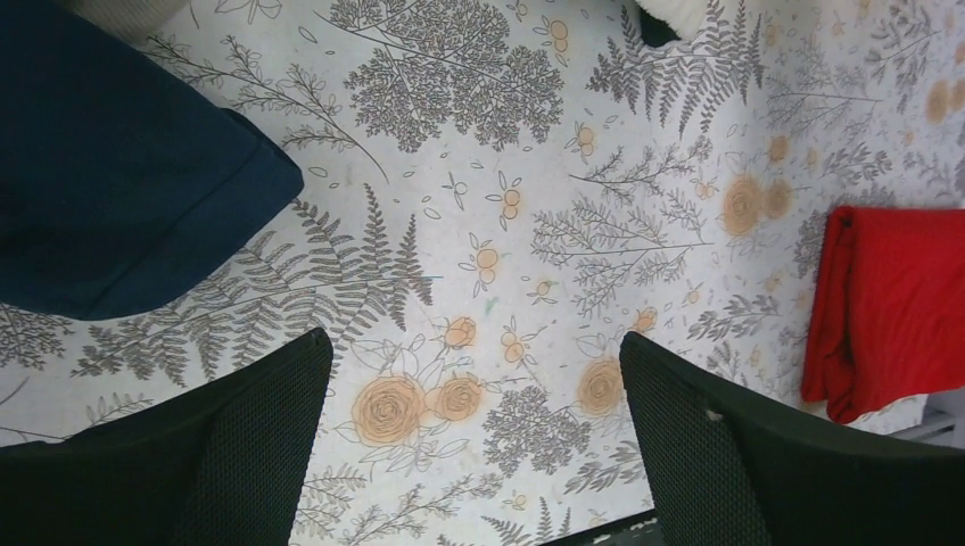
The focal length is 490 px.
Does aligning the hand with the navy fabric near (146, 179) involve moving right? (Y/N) N.
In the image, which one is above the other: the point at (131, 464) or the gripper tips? The gripper tips.
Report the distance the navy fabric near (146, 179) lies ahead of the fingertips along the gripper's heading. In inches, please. About 2.5 in.
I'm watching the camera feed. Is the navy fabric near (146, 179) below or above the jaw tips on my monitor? Above.
